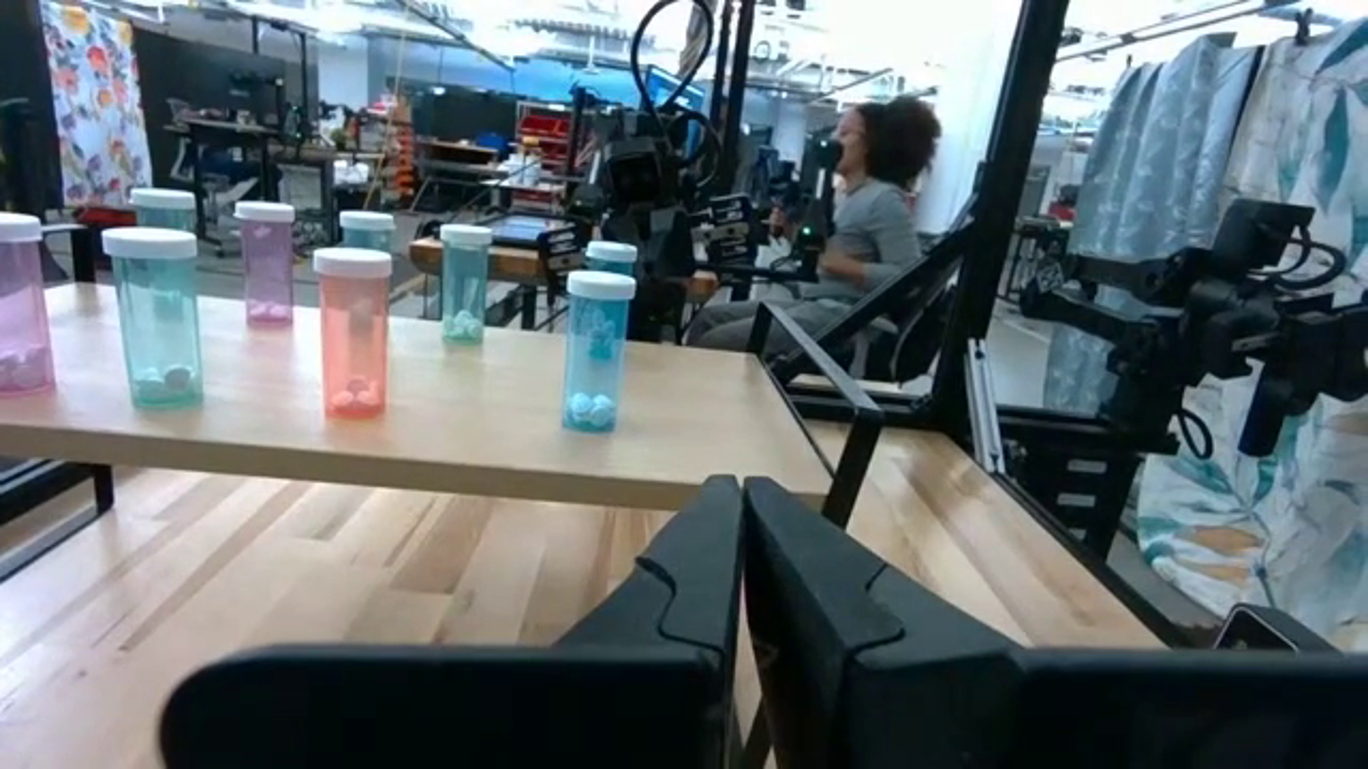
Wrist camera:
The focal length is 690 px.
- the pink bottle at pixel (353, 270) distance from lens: 25 centimeters
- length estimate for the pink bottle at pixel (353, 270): 6 centimeters
